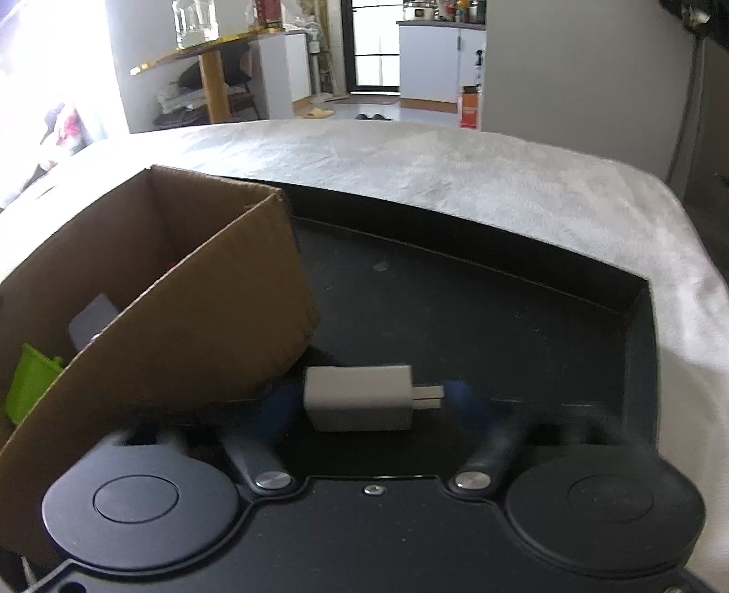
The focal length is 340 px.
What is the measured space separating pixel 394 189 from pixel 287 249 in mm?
254

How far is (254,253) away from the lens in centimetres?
12.7

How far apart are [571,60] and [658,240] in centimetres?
115.6

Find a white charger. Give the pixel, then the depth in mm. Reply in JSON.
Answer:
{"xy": [358, 397], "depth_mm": 134}

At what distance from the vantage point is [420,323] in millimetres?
204

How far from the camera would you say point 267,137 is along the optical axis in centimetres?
55.6

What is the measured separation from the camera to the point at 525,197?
34.1cm

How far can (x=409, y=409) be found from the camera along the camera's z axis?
137 millimetres

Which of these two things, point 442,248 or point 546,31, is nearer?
point 442,248

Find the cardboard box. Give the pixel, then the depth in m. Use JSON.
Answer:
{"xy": [182, 319], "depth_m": 0.105}

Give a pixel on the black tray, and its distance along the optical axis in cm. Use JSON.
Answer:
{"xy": [638, 319], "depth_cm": 16.5}

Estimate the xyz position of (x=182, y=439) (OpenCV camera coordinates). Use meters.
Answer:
(-0.048, 0.035, 0.070)

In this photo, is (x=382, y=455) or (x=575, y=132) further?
(x=575, y=132)

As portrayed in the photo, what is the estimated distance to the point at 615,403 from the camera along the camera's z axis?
0.491ft

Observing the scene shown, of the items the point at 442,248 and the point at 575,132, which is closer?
the point at 442,248

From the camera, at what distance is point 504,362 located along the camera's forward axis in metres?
0.18

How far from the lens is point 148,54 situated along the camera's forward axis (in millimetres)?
1075

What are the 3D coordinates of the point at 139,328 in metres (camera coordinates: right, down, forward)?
(-0.076, 0.010, 0.091)

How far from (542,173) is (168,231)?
1.402 ft

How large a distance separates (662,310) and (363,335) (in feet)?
0.80
